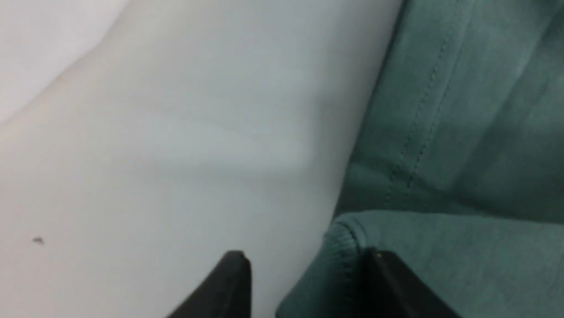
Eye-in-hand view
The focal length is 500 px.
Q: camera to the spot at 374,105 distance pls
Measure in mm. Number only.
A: 160
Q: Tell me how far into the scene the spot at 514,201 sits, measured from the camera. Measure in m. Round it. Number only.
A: 0.15
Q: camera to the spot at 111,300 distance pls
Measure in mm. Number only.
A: 164
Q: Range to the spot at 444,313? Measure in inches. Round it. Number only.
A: 3
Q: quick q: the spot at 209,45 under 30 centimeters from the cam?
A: Yes
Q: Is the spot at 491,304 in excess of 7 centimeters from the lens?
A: Yes
